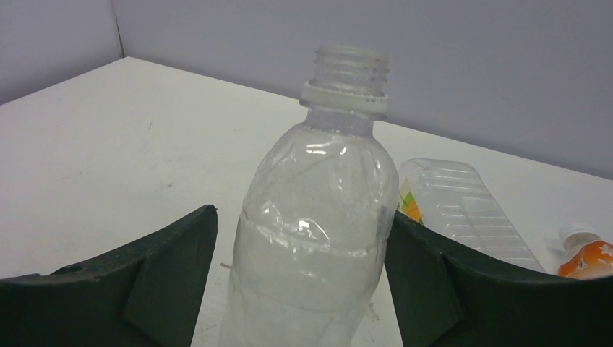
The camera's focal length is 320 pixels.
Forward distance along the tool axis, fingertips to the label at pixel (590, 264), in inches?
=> 1.1
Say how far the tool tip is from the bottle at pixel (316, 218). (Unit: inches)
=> 1.4
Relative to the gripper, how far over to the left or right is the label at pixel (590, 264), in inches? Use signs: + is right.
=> 9.6
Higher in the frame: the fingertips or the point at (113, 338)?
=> the fingertips
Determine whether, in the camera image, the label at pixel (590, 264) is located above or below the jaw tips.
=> below
